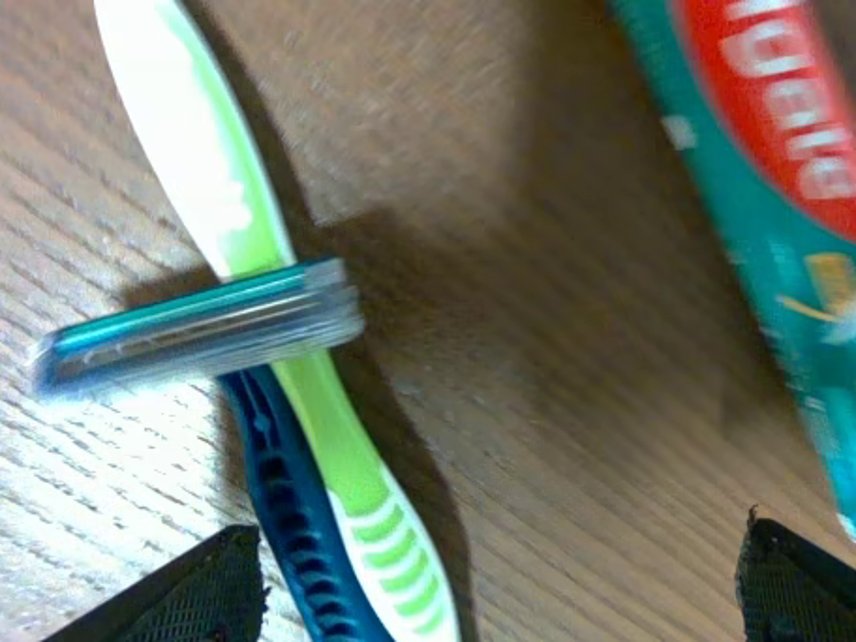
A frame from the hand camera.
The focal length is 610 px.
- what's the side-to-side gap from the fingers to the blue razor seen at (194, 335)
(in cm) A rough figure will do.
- 4 centimetres left
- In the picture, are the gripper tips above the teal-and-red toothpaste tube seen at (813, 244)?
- no
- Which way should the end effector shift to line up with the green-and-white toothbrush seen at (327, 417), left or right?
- left
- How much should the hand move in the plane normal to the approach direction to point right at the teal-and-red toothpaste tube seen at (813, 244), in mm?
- 51 millimetres right, then 44 millimetres up
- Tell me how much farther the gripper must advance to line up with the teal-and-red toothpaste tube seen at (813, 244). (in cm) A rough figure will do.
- 2 centimetres
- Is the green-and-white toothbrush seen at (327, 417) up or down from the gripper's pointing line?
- up
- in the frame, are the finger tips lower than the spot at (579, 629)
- no
